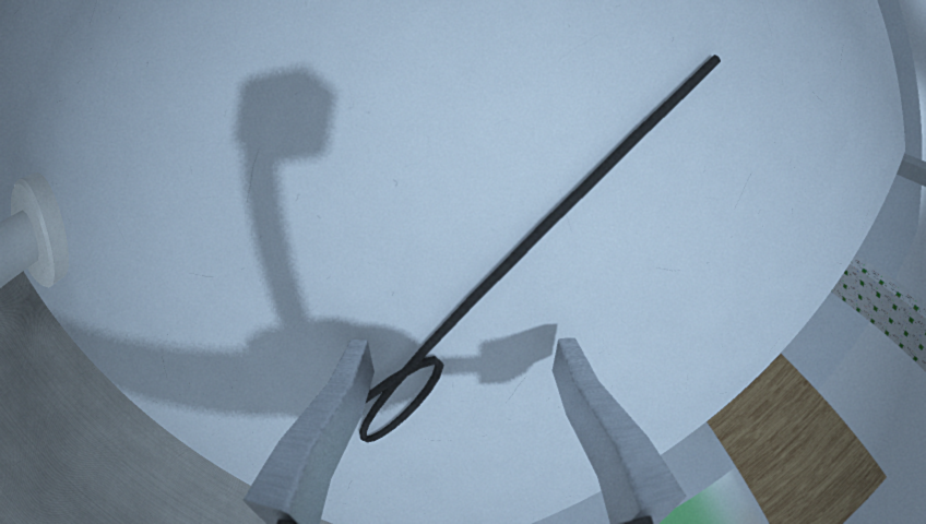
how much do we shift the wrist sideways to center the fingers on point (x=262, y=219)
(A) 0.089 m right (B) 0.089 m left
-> (B)
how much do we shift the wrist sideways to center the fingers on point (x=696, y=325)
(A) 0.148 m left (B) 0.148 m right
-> (B)
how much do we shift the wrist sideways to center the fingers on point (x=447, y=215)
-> 0.006 m left.
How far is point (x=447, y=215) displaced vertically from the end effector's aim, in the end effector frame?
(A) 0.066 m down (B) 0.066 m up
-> (B)
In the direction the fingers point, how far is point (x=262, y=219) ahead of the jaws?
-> 0.006 m.
